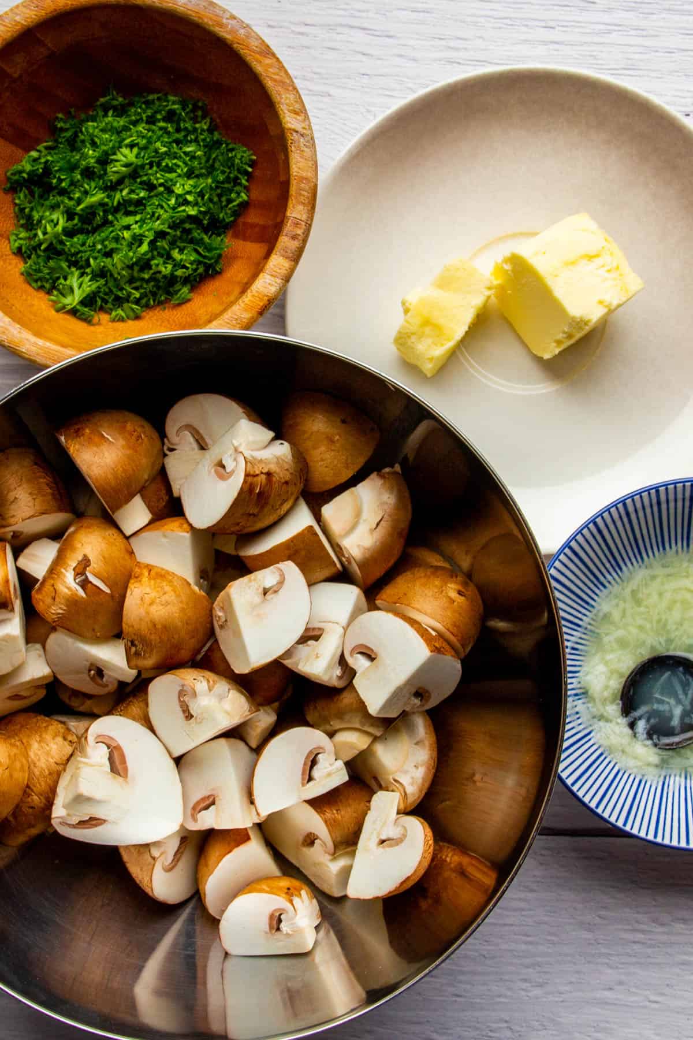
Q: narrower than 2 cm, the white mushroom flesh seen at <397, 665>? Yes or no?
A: no
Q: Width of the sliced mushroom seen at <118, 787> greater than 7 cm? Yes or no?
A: no
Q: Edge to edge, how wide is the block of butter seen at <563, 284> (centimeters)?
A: The block of butter seen at <563, 284>: about 3.8 cm.
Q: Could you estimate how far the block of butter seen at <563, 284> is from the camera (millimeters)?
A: That's 445 mm.
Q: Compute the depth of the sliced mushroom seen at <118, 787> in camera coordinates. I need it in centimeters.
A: Somewhere near 39.6 cm.
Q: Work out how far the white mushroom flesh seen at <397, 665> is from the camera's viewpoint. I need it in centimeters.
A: Around 39.2 cm.
